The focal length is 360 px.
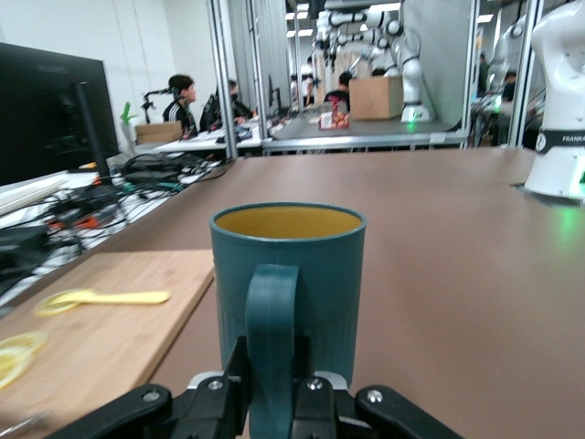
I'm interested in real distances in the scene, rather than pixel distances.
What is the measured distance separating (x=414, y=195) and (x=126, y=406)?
85.9 centimetres

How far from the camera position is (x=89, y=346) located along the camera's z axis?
15.06 inches

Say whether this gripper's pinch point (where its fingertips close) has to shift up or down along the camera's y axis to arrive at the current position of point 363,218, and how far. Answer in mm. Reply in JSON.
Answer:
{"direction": "up", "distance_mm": 65}

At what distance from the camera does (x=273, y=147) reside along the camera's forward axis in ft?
6.733

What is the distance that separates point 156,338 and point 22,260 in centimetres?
38.3

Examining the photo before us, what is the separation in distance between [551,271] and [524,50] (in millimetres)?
1201

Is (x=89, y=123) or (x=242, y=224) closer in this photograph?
(x=242, y=224)

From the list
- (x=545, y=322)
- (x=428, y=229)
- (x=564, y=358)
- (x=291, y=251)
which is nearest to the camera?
(x=291, y=251)

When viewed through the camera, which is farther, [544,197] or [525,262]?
[544,197]

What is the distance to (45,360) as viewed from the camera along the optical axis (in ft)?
1.197

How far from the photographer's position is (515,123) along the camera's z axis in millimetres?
1409

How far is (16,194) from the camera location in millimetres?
899

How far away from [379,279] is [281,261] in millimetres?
389

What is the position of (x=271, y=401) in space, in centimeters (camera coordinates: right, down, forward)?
(-0.9, 7.1, 14.1)

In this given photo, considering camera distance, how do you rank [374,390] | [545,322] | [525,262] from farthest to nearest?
[525,262]
[545,322]
[374,390]

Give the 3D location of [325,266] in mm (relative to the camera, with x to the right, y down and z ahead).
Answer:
(13, 18, 151)

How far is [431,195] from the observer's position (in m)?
0.870

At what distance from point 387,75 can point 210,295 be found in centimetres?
263.5

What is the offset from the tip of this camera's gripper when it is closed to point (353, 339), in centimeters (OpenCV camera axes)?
(3.9, -0.4, 1.2)

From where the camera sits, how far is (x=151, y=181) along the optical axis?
3.778 feet

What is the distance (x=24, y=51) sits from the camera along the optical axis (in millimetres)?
860

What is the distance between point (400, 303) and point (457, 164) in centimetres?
88.1

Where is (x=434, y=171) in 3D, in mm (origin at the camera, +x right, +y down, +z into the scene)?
(432, -161, 1096)

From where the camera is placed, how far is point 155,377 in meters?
0.355

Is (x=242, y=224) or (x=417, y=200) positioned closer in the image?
(x=242, y=224)

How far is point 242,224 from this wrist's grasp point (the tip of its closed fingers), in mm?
72

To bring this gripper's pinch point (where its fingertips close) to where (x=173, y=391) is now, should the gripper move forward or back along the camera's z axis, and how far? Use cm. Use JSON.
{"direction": "forward", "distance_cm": 17.1}
